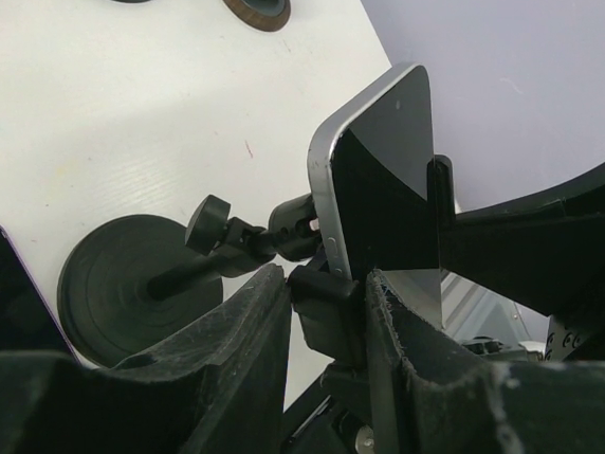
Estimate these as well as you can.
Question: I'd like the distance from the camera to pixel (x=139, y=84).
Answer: Depth: 382 mm.

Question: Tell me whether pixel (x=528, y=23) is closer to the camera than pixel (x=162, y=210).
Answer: no

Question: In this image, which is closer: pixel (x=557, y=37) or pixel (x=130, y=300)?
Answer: Pixel (x=130, y=300) is closer to the camera.

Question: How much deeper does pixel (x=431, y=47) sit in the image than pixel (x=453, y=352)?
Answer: It's 550 mm deeper.

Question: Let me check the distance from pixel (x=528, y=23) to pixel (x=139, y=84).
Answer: That's roughly 461 mm.

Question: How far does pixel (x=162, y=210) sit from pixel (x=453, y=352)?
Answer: Roughly 320 mm.

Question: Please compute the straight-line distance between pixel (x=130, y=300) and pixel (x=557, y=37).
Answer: About 549 mm, straight-line.

